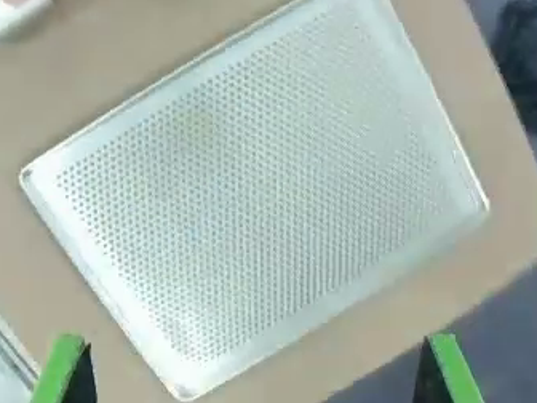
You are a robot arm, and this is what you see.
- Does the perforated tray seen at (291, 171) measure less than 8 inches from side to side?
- No
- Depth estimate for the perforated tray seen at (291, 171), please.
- Relative to the camera, the perforated tray seen at (291, 171) sits at a depth of 58.4 centimetres.
